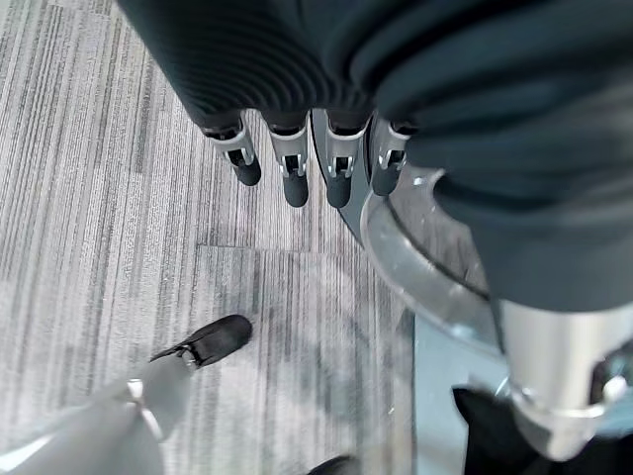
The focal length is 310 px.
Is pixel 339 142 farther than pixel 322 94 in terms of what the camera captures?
Yes

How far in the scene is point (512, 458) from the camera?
40.0 cm

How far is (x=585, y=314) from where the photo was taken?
0.063 metres

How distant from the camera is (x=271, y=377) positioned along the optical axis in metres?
0.546

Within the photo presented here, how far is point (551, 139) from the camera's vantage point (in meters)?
0.048

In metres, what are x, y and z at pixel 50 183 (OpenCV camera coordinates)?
(-0.433, -0.114, 0.487)

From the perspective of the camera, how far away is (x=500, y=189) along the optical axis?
0.060 m

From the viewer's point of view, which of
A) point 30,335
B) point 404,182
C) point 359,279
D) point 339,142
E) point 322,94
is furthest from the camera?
point 359,279

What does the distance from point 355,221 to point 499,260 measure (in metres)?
0.329

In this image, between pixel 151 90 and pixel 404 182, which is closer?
pixel 404 182

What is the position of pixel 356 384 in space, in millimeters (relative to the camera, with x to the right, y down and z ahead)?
(63, 247, 590)

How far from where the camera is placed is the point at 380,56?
5.4cm

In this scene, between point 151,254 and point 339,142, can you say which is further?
point 151,254

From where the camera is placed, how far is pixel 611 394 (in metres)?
0.077

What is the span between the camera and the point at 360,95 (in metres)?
0.073

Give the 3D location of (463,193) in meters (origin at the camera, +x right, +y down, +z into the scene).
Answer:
(0.031, -0.014, 0.069)

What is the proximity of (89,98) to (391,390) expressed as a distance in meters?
0.761

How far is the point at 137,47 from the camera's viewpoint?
1.856 ft

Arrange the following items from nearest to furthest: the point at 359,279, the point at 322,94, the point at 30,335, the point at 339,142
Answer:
1. the point at 322,94
2. the point at 339,142
3. the point at 30,335
4. the point at 359,279

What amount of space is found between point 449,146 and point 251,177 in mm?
118

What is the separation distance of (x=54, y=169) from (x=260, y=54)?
607 mm

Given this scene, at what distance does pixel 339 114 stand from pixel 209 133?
0.046m

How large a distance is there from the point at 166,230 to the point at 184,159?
0.134 metres
